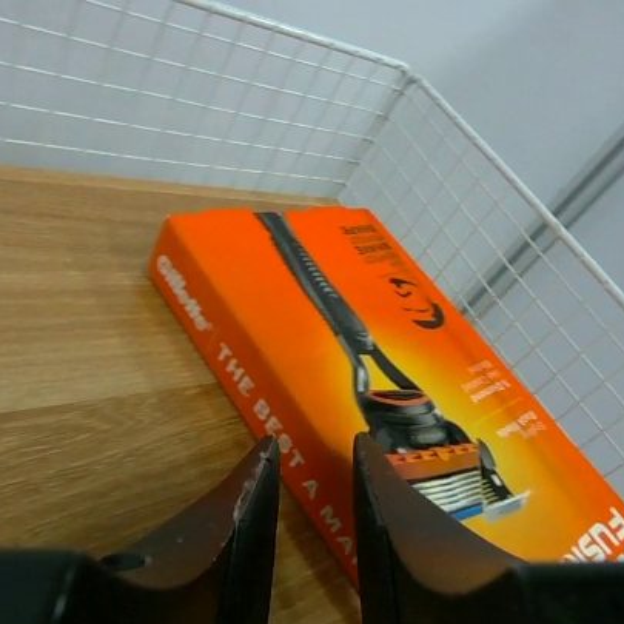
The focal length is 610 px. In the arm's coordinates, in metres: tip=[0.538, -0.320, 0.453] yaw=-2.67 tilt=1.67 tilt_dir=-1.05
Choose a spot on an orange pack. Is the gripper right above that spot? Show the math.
Orange pack: at (327, 335)
Where the gripper would land: (267, 500)
Gap right in the picture ≈ 0.006 m
Gap up in the picture ≈ 0.046 m
Picture right, in the arm's axes = (cos(yaw), sin(yaw)) = (cos(-2.67), sin(-2.67)) = (-0.891, -0.454)
Picture up, in the arm's axes = (-sin(yaw), cos(yaw)) = (0.454, -0.891)
Move = gap right × picture right + gap up × picture up = 0.006 × (-0.891, -0.454) + 0.046 × (0.454, -0.891) = (0.016, -0.044) m
Goal = tip + move = (0.538, -0.320) + (0.016, -0.044) = (0.554, -0.364) m
Distance to move = √(0.016² + (-0.044)²) = 0.047 m
Lined up (within 0.02 m)? 0.047 ≥ 0.02, so no
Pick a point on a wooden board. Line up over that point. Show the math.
Wooden board: at (16, 393)
Where the gripper would land: (267, 500)
Gap right in the picture ≈ -0.069 m
Gap up in the picture ≈ 0.008 m
Picture right, in the arm's axes = (cos(yaw), sin(yaw)) = (cos(-2.67), sin(-2.67)) = (-0.891, -0.454)
Picture up, in the arm's axes = (-sin(yaw), cos(yaw)) = (0.454, -0.891)
Move = gap right × picture right + gap up × picture up = -0.069 × (-0.891, -0.454) + 0.008 × (0.454, -0.891) = (0.065, 0.024) m
Goal = tip + move = (0.538, -0.320) + (0.065, 0.024) = (0.603, -0.296) m
Distance to move = √(0.065² + 0.024²) = 0.069 m
Lined up already (within 0.02 m)? 0.069 ≥ 0.02, so no
